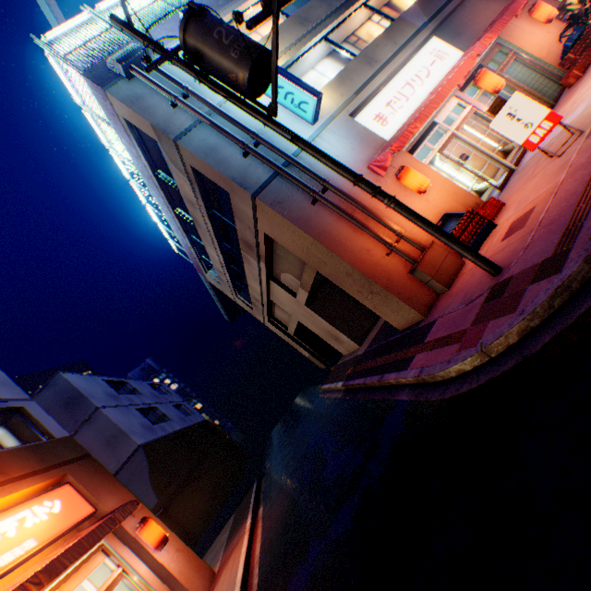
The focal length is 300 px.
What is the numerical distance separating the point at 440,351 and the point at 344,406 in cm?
531

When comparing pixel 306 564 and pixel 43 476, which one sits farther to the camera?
pixel 43 476

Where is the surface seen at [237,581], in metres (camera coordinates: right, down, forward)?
(-1.37, 6.77, 7.00)

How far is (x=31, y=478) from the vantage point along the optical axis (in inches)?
299

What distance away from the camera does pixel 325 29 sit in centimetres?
1095

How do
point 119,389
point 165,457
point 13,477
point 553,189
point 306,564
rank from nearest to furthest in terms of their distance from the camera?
1. point 306,564
2. point 553,189
3. point 13,477
4. point 165,457
5. point 119,389

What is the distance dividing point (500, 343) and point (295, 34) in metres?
12.4

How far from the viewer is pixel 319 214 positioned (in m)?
8.39

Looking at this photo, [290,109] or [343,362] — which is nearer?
[290,109]

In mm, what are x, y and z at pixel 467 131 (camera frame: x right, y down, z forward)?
(7226, -6877, 12398)

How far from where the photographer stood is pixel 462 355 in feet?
15.0

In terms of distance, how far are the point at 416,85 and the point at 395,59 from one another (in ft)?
4.00

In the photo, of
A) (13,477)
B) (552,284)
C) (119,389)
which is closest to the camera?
(552,284)

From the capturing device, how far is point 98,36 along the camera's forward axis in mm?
10062

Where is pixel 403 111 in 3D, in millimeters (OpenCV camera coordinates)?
(3734, -6395, 10258)

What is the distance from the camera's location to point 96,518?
838cm

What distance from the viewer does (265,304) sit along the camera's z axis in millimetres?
17984

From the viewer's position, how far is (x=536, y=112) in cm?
673

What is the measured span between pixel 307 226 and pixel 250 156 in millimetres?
2872

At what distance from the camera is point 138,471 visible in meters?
14.7

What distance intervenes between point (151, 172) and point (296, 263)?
7.20 meters

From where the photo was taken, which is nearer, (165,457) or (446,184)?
(446,184)

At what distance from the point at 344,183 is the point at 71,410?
56.7 feet
